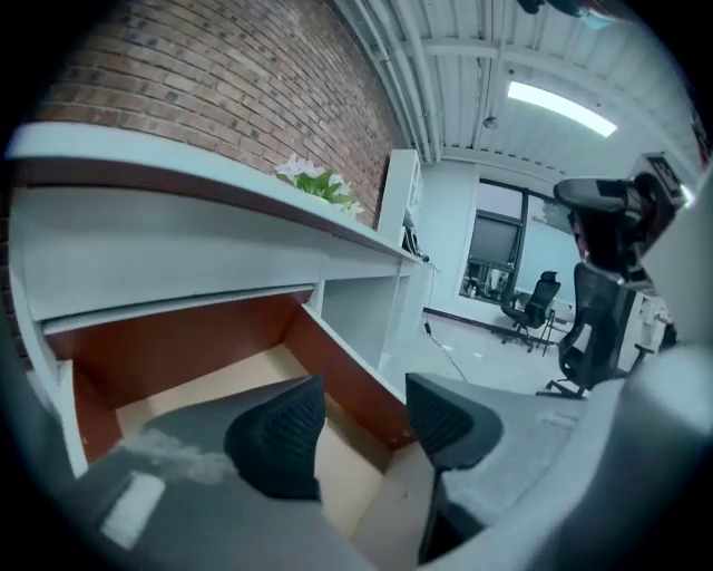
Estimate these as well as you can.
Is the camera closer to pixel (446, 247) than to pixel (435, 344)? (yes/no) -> no
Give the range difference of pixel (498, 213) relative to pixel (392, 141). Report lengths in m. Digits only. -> 0.67
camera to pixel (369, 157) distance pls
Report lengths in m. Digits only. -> 1.22
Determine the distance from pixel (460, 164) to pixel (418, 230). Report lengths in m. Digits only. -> 1.38
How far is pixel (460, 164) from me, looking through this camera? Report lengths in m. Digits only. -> 2.15
